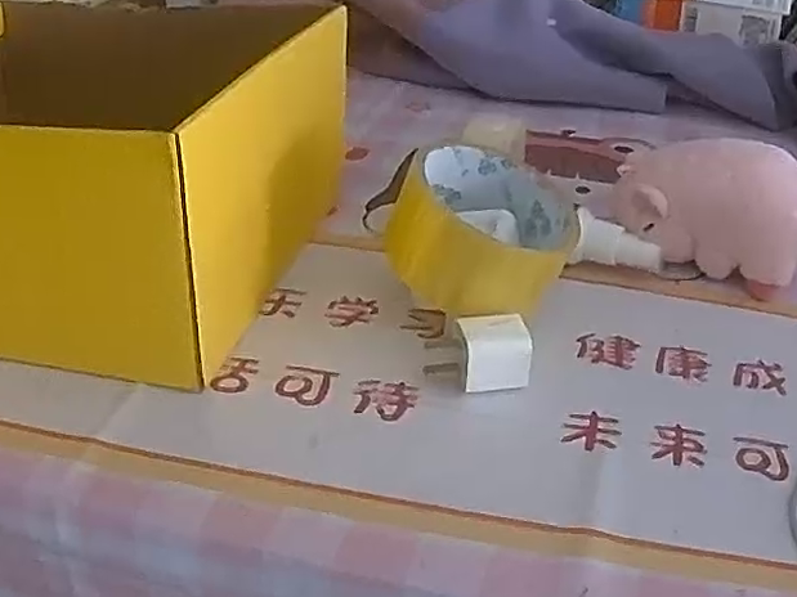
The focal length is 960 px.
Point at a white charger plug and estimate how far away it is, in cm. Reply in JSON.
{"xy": [488, 355], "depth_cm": 40.1}
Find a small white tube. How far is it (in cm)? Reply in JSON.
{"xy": [617, 250], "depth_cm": 49.4}
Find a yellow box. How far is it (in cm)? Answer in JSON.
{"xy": [57, 206], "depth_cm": 35.3}
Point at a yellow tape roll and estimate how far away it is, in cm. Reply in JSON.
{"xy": [475, 239], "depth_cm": 39.8}
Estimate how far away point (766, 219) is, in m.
0.472
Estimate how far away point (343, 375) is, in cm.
41.7
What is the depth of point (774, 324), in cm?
47.5
